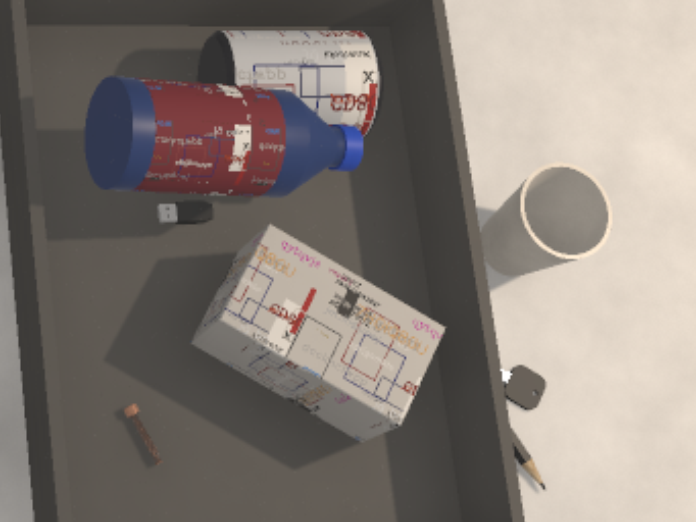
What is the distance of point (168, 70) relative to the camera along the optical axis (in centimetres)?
111.1

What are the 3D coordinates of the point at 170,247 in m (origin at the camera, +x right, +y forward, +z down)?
(-0.119, 1.077, -0.009)

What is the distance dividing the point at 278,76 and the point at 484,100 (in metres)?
0.20

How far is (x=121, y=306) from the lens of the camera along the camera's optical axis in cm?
105.3

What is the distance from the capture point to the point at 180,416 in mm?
1048

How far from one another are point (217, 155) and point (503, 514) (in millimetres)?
296

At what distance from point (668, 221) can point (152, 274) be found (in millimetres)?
401

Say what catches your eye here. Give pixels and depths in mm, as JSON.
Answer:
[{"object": "cup", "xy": [554, 217], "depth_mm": 1159}]

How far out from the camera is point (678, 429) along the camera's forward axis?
118.3 centimetres

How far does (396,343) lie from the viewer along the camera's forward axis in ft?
3.42

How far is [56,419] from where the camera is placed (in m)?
0.94

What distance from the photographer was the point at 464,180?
1088mm

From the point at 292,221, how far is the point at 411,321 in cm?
12.2

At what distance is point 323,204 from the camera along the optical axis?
1.13m

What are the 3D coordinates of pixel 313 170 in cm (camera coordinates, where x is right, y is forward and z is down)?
(-2.2, 102.6, -5.8)
